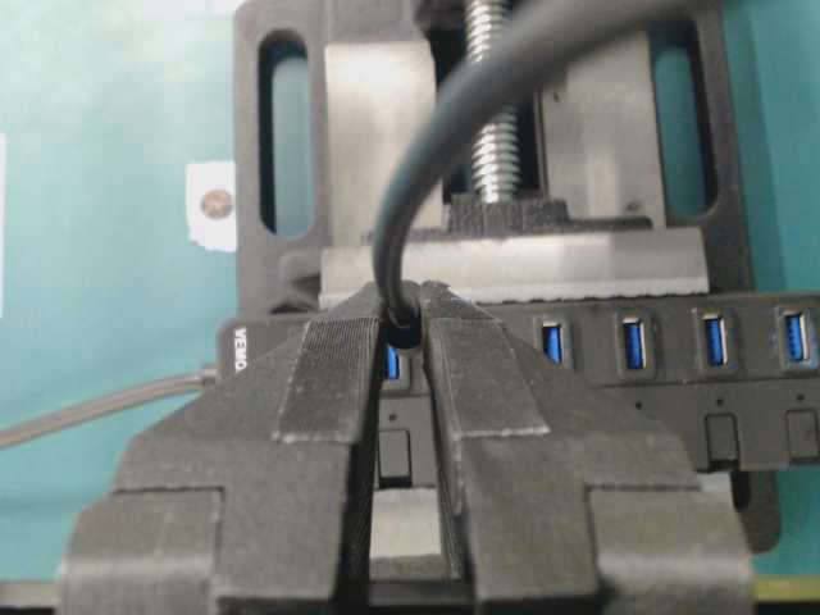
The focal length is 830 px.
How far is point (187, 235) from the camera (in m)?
0.275
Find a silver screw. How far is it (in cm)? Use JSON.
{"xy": [496, 172], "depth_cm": 23.1}
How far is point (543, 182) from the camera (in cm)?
25.3
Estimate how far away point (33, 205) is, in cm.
27.7
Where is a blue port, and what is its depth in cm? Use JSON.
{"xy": [633, 327], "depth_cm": 21.4}
